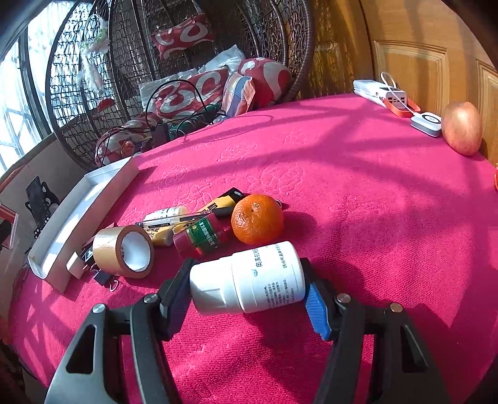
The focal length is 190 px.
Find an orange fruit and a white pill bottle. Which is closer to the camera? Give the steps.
Orange fruit: pixel (256, 216), depth ≈ 13.8 cm
White pill bottle: pixel (256, 279), depth ≈ 8.8 cm
Depths: 8.8 < 13.8
Closer to the camera: white pill bottle
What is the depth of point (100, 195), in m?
0.258
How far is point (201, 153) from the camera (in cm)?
32.2
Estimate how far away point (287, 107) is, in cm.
38.9
